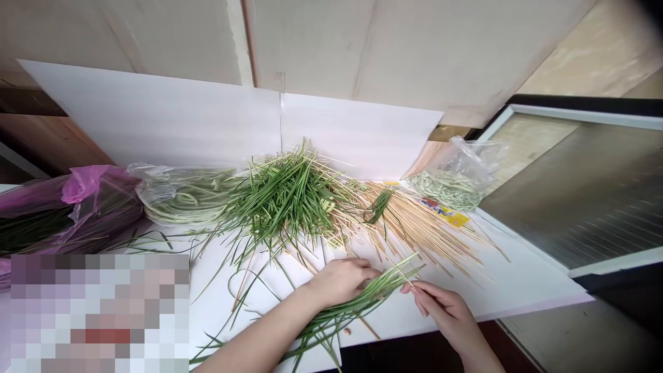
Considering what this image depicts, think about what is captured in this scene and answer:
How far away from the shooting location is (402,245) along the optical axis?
429mm

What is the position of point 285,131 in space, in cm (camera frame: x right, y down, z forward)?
(-12.2, -24.0, 51.3)

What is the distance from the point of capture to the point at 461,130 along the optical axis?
0.68m

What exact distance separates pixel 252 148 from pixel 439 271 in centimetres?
66.7

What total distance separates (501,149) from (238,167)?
825 millimetres

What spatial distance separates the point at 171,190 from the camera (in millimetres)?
402

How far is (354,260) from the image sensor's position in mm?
314

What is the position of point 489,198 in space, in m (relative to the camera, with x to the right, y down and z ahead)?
(0.616, 0.045, 0.618)

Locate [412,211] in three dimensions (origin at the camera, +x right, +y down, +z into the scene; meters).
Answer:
(0.291, 0.096, 0.547)

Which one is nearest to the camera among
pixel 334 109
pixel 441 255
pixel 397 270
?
pixel 397 270

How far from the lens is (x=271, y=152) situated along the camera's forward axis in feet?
1.81

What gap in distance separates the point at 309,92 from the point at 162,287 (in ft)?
2.44

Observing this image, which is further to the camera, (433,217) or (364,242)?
(433,217)

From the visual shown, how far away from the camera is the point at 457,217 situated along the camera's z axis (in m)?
0.54

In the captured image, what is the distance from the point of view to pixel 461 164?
528 mm

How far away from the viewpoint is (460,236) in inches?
18.78

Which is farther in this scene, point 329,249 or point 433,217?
point 433,217

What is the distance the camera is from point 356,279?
273 mm

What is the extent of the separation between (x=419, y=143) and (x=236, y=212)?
67.8cm

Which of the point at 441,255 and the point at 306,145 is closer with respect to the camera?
the point at 441,255

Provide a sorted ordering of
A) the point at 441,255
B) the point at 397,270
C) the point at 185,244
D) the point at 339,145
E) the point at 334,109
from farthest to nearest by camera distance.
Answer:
the point at 339,145 > the point at 334,109 > the point at 441,255 > the point at 185,244 > the point at 397,270

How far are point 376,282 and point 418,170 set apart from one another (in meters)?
0.66

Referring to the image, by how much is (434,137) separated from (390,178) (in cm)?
25.6
